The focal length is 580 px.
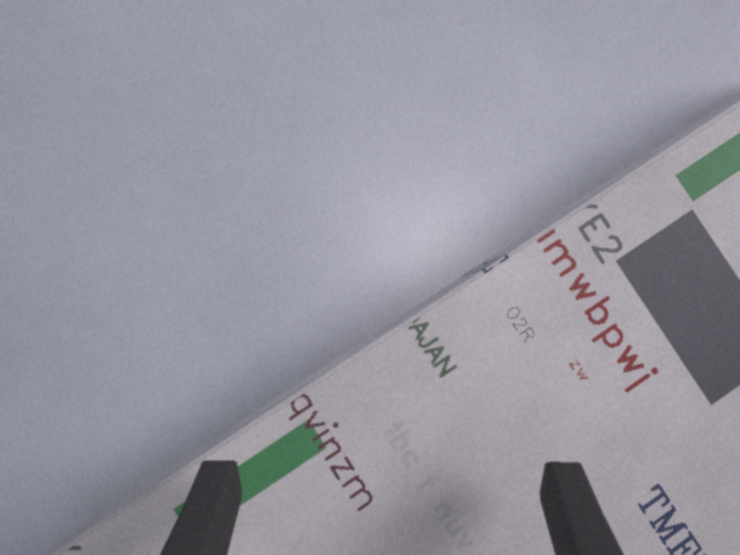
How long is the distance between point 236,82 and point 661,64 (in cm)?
11.9

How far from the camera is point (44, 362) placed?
5.89 inches

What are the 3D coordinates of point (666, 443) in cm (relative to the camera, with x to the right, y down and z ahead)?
(6.7, 3.7, 13.1)

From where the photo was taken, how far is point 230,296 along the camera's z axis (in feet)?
0.50

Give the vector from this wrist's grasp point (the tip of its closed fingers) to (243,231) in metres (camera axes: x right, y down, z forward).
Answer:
(-0.038, -0.052, 0.039)

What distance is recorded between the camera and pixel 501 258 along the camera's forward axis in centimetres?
13.3

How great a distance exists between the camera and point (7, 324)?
150mm

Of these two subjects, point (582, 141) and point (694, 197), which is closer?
point (694, 197)

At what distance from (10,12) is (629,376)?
0.595 feet

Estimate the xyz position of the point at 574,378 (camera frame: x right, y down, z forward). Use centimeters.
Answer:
(4.6, 2.3, 13.1)

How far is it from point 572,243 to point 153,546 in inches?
4.44

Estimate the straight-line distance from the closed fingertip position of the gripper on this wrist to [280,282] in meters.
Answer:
0.06

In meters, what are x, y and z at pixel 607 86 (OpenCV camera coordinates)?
(0.067, -0.054, 0.164)

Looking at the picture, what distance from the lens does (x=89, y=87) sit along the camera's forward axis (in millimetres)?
155

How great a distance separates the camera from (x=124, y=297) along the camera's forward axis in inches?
5.98

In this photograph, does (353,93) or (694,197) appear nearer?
(694,197)

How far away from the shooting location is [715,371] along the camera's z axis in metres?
0.13

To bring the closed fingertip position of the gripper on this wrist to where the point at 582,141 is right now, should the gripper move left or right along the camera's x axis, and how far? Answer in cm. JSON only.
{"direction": "right", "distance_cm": 5.5}

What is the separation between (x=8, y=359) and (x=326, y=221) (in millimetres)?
89

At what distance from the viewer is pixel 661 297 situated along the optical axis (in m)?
0.13

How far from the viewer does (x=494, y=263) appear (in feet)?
0.44

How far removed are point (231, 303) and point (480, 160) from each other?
7.7cm

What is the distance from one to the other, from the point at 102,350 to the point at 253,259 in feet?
0.15
